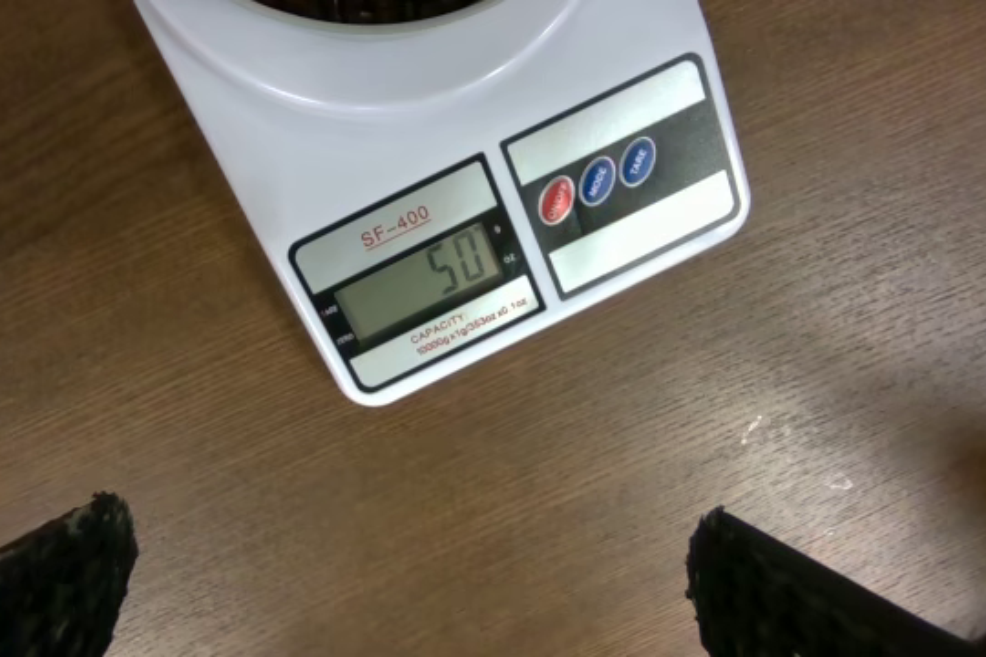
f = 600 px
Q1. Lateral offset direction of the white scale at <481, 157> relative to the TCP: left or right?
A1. right

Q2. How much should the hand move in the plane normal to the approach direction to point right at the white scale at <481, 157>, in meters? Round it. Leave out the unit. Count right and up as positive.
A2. (0.02, 0.04)

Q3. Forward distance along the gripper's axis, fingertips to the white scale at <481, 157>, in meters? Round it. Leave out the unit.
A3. 0.12

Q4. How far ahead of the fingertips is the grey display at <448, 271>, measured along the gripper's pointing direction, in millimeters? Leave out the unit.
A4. 108

